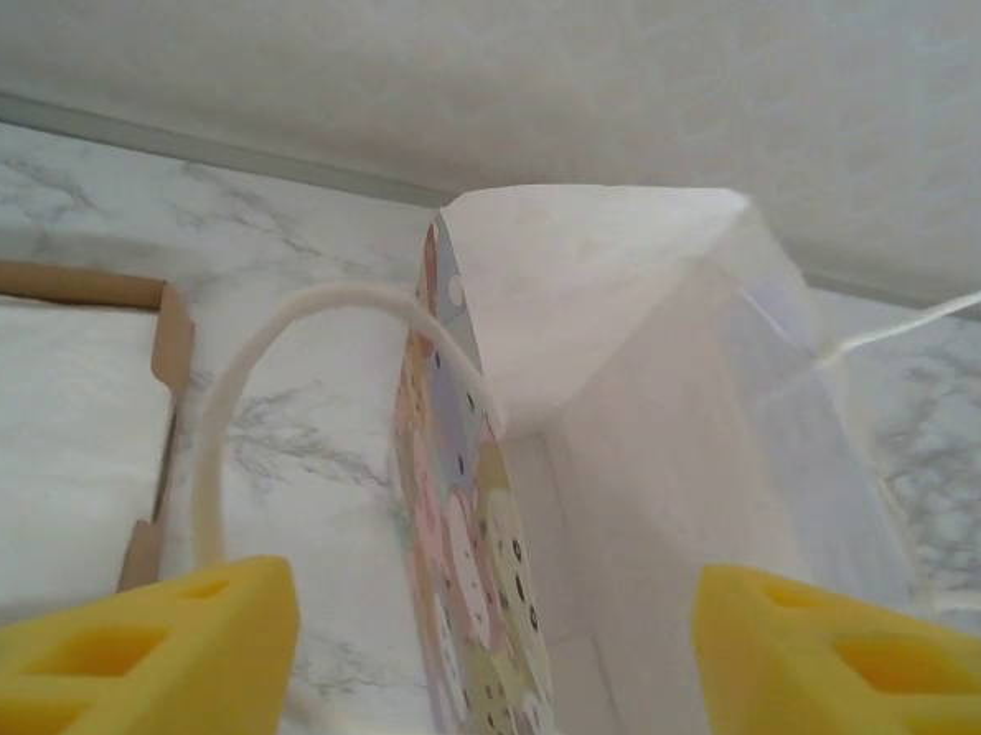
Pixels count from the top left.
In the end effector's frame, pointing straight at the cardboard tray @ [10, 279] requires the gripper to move down.
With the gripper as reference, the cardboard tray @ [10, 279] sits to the left.
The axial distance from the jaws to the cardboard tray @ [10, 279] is 29.6 cm.
